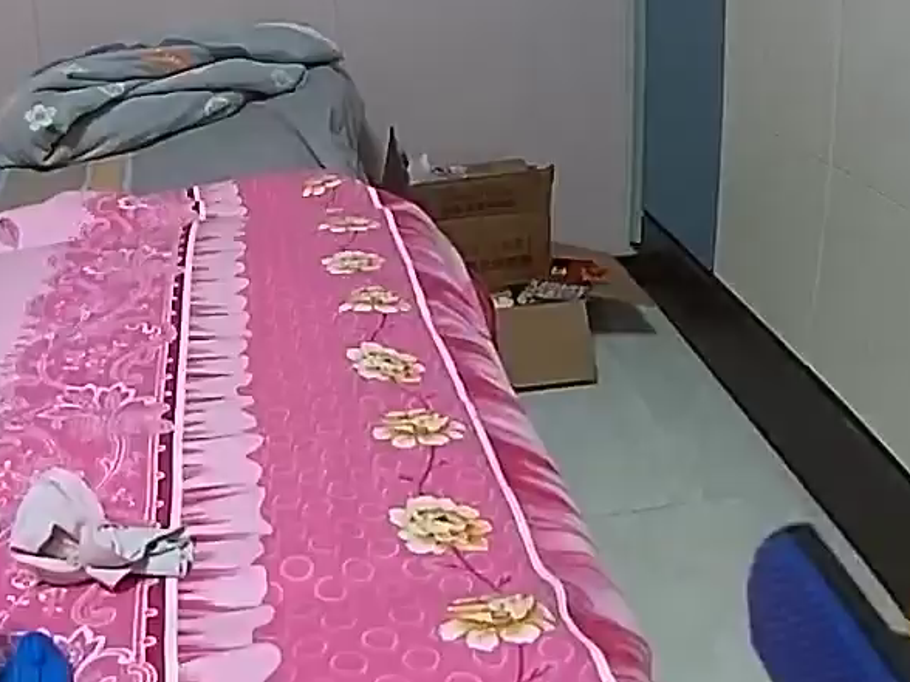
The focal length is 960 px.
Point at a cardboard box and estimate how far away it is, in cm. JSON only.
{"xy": [488, 208], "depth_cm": 169.4}
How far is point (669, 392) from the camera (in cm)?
167.8
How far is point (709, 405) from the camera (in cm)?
162.1
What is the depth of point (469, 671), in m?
0.373
